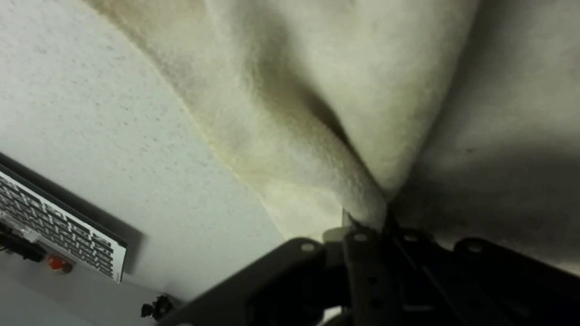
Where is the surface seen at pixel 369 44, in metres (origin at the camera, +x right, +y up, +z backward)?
(0.022, 0.033, -0.106)

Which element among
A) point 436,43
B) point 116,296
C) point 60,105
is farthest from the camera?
point 116,296

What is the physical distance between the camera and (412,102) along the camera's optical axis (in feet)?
0.372

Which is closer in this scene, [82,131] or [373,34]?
[373,34]

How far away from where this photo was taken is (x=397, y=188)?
145 millimetres

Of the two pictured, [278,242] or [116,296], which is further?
[116,296]

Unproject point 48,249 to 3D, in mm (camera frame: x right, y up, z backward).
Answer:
(-747, -267, -1175)

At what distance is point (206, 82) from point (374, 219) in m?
0.082

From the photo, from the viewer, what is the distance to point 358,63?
11.3 centimetres

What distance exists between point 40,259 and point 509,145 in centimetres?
149.4

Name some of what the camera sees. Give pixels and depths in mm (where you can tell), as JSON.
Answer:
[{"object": "white towel", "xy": [403, 103], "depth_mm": 115}, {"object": "keyboard", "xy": [35, 207]}]

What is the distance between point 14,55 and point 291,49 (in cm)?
17.2

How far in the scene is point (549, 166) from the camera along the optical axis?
0.121 metres

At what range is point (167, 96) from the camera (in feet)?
0.584

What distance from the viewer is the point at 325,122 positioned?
0.139m

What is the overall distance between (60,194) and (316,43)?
1.389 feet

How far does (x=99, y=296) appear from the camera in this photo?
3.208 ft

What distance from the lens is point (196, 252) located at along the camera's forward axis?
0.402 metres
